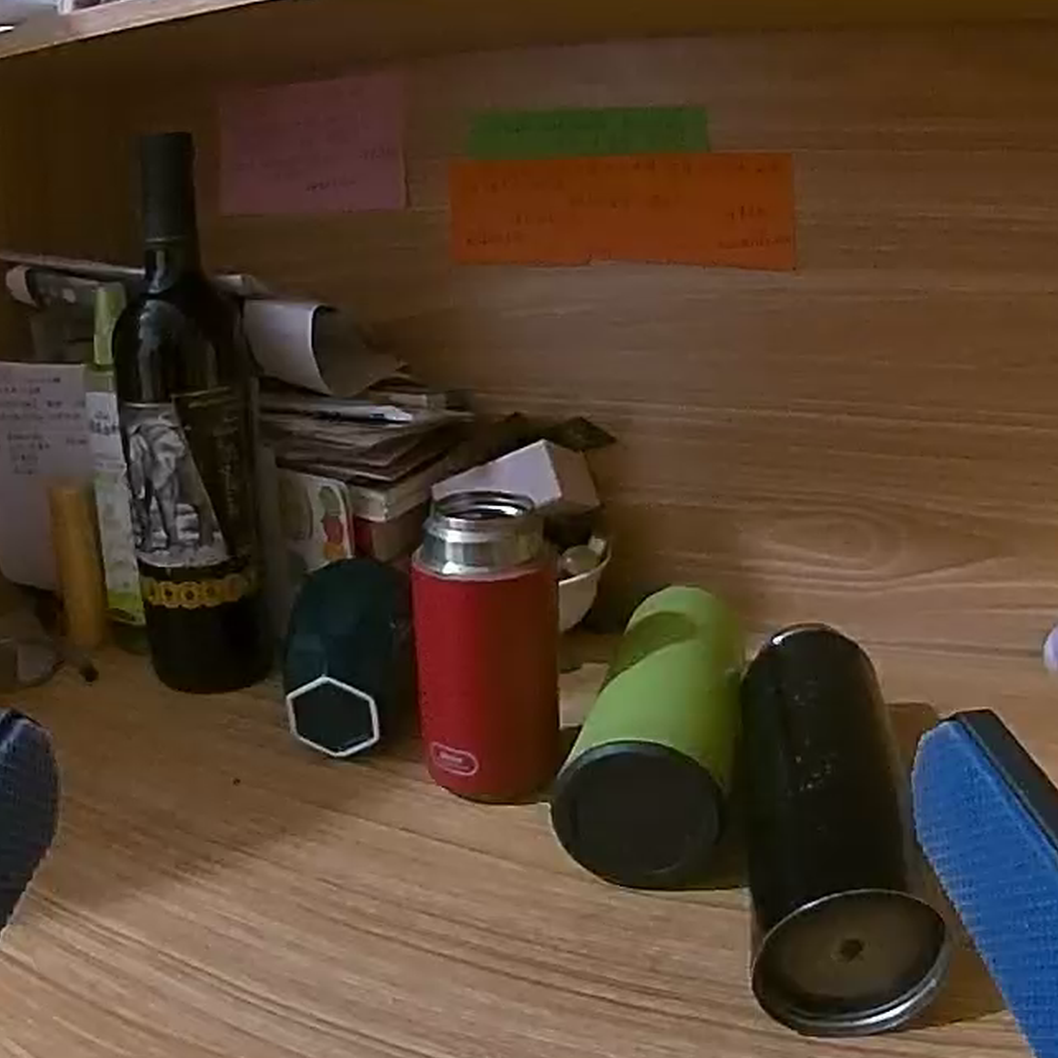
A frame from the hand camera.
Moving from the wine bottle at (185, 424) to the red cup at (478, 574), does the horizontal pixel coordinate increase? yes
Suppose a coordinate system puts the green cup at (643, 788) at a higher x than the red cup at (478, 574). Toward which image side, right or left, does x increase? right
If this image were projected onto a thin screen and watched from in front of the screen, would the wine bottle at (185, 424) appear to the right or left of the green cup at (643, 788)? left
